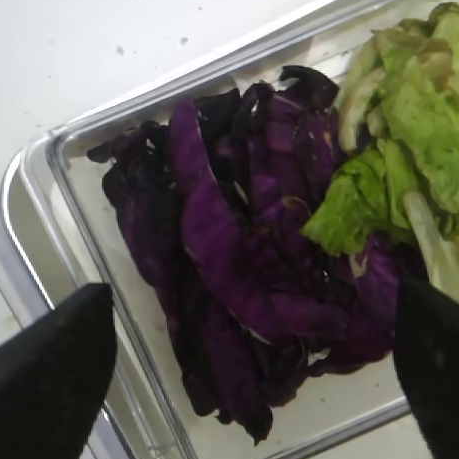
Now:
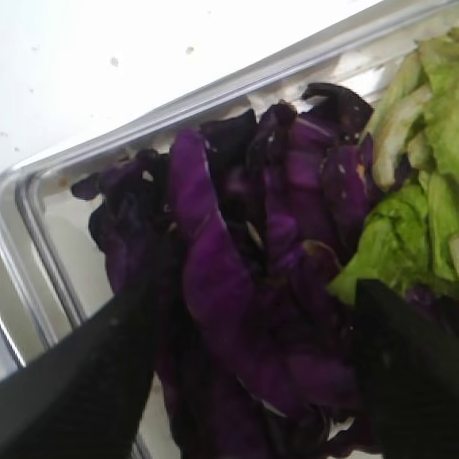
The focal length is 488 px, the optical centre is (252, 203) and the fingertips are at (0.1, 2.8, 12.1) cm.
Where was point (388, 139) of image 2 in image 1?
[350, 111]
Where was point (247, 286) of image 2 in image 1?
[234, 229]
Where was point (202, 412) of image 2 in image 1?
[200, 339]
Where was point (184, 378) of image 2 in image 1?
[184, 310]
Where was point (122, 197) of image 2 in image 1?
[130, 159]
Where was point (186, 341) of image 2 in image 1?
[185, 280]
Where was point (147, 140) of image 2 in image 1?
[150, 112]
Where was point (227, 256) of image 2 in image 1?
[217, 204]
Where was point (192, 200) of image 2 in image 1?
[187, 159]
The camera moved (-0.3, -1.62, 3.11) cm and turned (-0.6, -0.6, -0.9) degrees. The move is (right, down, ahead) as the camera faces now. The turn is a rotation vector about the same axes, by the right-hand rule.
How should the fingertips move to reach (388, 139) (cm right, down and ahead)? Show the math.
Same point in image 1: (350, 111)
Lens distortion: small
Without the rotation = (350, 111) rotated by (0.6, 0.6, 0.9) degrees = (357, 107)
Shift in y = 107 - 139 = -32 px
Pixels from centre = 107 - 203 = -96 px
Depth = (focal length * move down - pixels from centre * move ahead) / shift = (488 * (-1.62) - (-96) * 3.11) / (-32) = (-790.56 - (-298.56)) / (-32) = -492 / (-32) = 15.4 cm
Right of the camera = (x - centre x) * depth / focal length = (388 - 252) * 15.4 / 488 = 4.3 cm
Down from the camera = (y - centre y) * depth / focal length = (139 - 203) * 15.4 / 488 = -2.0 cm
Offset = (right, down, depth) - fingertips = (4.3, -2.0, 15.4) - (0.1, 2.8, 12.1) = (4.2, -4.8, 3.3) cm
Would the fingertips close on that exact spot? no
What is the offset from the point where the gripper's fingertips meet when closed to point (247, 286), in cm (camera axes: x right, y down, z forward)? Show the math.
Same point in image 1: (234, 229)
Lens distortion: small
Without the rotation = (234, 229) rotated by (0.6, 0.6, 0.9) degrees = (239, 224)
Shift in y = 224 - 286 = -62 px
Pixels from centre = 224 - 203 = 21 px
Depth = (focal length * move down - pixels from centre * move ahead) / shift = (488 * (-1.62) - 21 * 3.11) / (-62) = (-790.56 - 65.31) / (-62) = -855.87 / (-62) = 13.8 cm
Right of the camera = (x - centre x) * depth / focal length = (247 - 252) * 13.8 / 488 = -0.1 cm
Down from the camera = (y - centre y) * depth / focal length = (286 - 203) * 13.8 / 488 = 2.3 cm
Offset = (right, down, depth) - fingertips = (-0.1, 2.3, 13.8) - (0.1, 2.8, 12.1) = (-0.2, -0.5, 1.7) cm
Would the fingertips close on that exact spot? no
